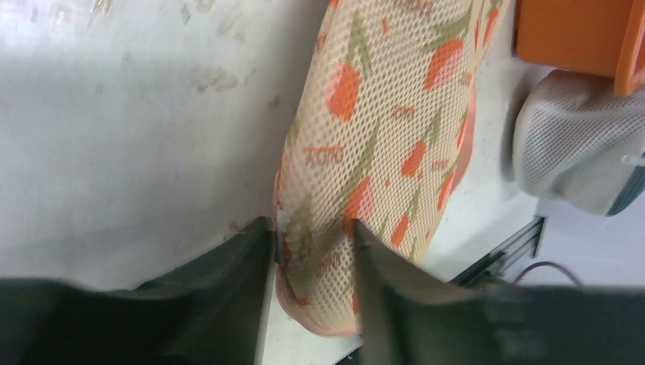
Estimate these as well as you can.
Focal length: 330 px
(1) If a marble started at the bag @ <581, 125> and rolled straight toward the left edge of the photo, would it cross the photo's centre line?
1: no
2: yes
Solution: 2
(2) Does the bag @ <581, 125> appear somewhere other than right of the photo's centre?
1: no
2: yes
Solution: 1
